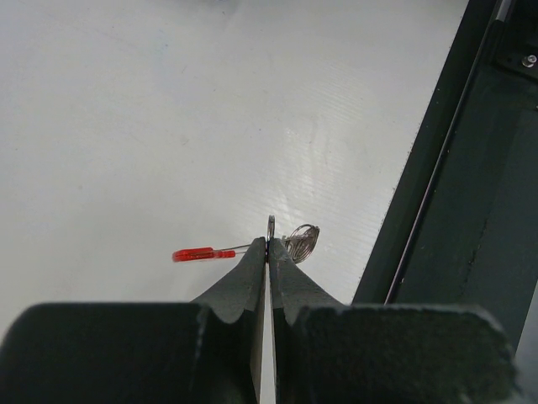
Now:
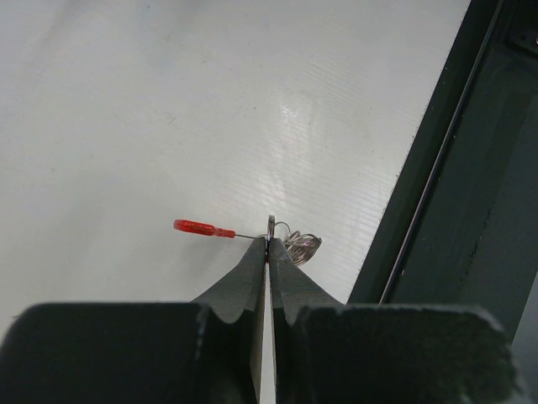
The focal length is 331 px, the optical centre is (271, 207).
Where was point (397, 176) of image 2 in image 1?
[394, 189]
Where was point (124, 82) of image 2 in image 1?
[144, 109]
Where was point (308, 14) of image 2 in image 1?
[307, 46]
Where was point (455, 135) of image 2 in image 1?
[449, 150]
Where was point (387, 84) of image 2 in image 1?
[382, 105]
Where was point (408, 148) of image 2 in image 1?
[404, 163]
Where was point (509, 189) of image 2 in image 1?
[505, 200]
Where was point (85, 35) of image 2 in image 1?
[111, 71]
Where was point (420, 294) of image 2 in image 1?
[421, 301]
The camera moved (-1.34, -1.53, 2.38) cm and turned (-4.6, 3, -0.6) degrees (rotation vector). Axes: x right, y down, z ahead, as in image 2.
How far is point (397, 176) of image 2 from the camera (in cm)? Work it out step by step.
Same point in image 1: (394, 189)
Lens distortion: small
Without the rotation = (394, 189) rotated by (4.6, -3, 0.6) degrees = (376, 164)
Disparity in x = 376 - 397 = -21 px
Pixels from centre = 376 - 271 = 105 px
Depth = (focal length * move right - pixels from centre * move ahead) / disparity = (331 * (-1.34) - 105 * 2.38) / (-21) = (-443.54 - 249.9) / (-21) = -693.44 / (-21) = 33.0 cm
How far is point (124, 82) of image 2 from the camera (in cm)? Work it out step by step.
Same point in image 1: (144, 109)
Lens distortion: small
Without the rotation = (144, 109) rotated by (4.6, -3, 0.6) degrees = (121, 75)
Disparity in y = 75 - 82 = -7 px, too small to triangulate
Estimated depth ~ 31.6 cm
